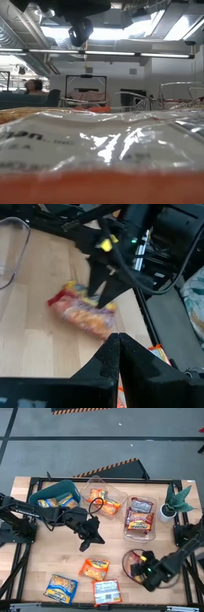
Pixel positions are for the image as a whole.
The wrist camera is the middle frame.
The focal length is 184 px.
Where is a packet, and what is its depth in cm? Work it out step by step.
Pixel: (84, 314)
Edge pixels: (57, 293), (112, 324)
Size in the image = sqrt((112 - 57)**2 + (324 - 293)**2) = 63 px
True size ~ 12.7 cm
Depth = focal length * true size / size in the image = 184 * 12.7 / 63 = 37.1 cm
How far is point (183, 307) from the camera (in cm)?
252.5
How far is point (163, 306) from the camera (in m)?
2.273
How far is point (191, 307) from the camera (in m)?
2.506
